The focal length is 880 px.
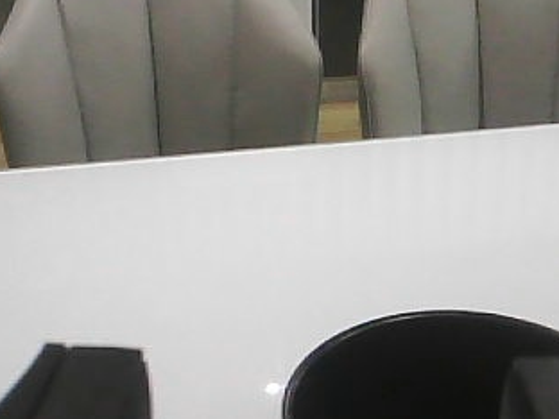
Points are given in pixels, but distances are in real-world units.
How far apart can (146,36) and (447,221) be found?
2.491 feet

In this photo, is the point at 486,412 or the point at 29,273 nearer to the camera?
the point at 486,412

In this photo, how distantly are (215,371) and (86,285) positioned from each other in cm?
16.0

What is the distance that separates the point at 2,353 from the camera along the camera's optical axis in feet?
1.984

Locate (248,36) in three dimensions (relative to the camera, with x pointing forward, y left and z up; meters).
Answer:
(1.349, 0.048, 0.265)

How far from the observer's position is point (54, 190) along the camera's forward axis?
0.855 metres

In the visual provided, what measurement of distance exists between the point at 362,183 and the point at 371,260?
0.518 feet

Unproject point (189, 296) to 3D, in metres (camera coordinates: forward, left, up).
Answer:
(0.667, 0.068, -0.066)

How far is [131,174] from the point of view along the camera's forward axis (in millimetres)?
890

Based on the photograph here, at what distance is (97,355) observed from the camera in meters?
0.104

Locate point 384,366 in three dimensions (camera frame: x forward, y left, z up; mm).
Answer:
(469, -56, -84)

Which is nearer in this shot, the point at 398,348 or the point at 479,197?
the point at 398,348

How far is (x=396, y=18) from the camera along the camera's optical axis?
1.349 m

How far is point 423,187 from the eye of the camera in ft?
2.768

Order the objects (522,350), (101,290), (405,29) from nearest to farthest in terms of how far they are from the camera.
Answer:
1. (522,350)
2. (101,290)
3. (405,29)

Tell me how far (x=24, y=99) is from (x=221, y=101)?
0.296 metres

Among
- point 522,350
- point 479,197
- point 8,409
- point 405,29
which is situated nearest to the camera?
point 8,409

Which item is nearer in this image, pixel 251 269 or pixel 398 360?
pixel 398 360

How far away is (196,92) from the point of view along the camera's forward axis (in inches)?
54.85

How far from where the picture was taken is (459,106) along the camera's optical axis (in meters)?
1.439

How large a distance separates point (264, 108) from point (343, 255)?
26.38 inches

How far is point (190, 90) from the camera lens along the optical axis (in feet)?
4.575

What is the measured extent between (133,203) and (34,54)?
0.540 metres
